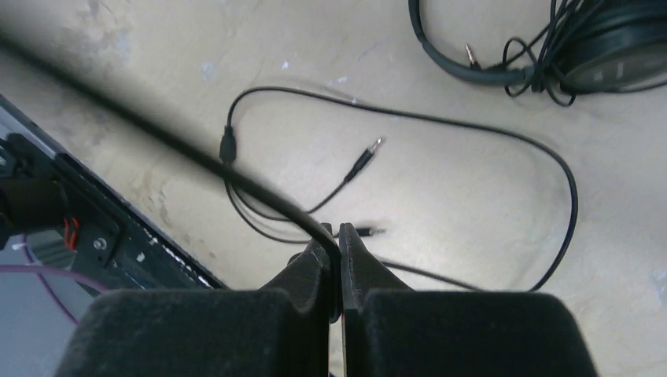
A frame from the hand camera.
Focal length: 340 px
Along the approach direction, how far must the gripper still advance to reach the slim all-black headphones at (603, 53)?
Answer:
3.6 inches
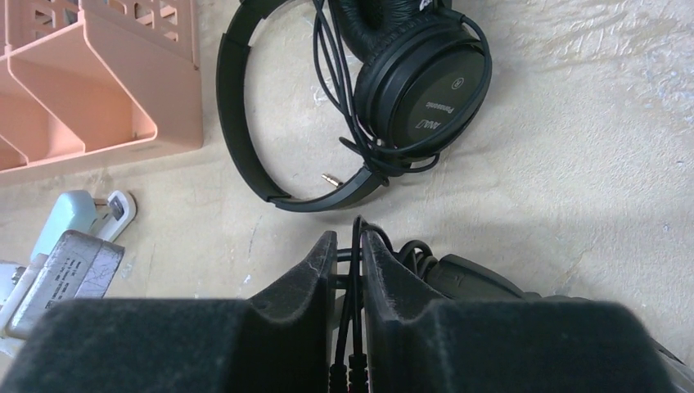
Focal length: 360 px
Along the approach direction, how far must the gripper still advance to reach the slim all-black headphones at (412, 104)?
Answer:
2.3 inches
